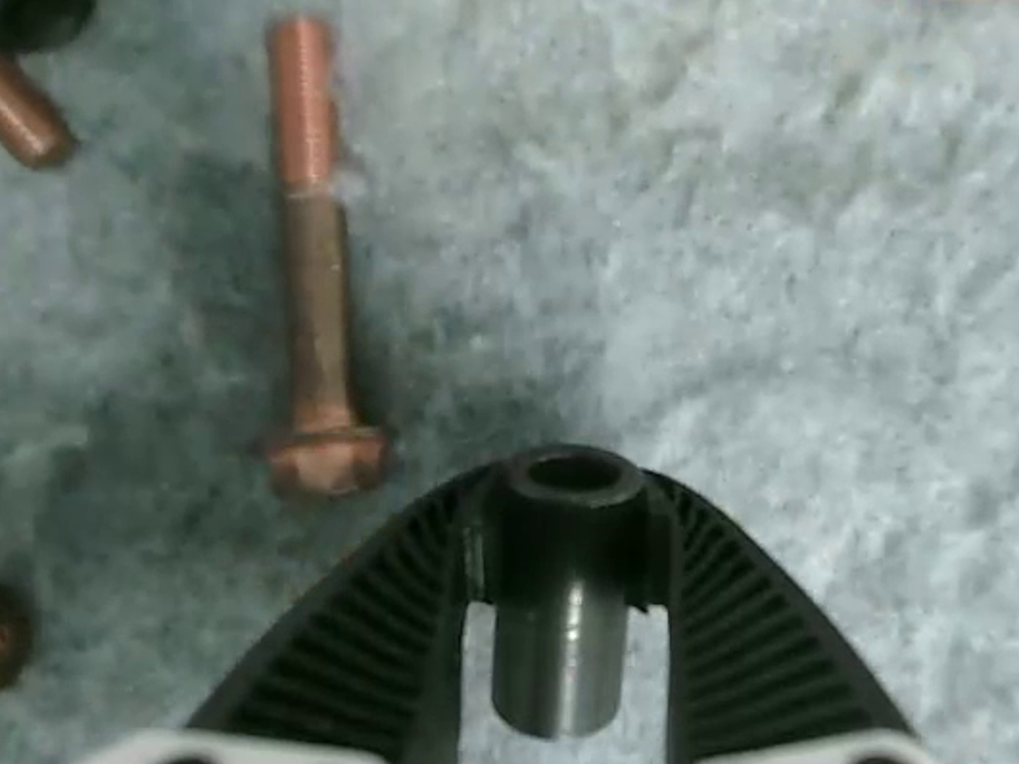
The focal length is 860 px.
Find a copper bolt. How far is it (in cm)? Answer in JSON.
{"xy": [329, 453], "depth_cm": 12.6}
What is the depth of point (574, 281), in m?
0.138
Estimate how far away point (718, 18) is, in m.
0.142
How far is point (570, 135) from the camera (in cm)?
14.0
